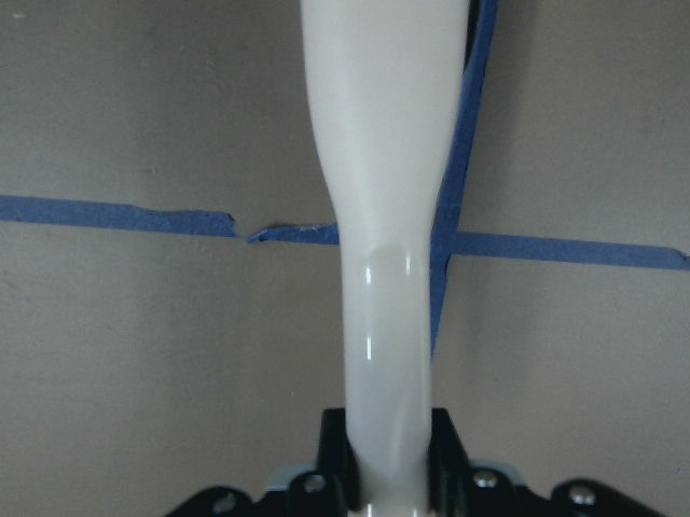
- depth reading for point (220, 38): 17 centimetres.
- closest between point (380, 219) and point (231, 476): Point (380, 219).
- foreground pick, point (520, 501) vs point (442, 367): Point (520, 501).
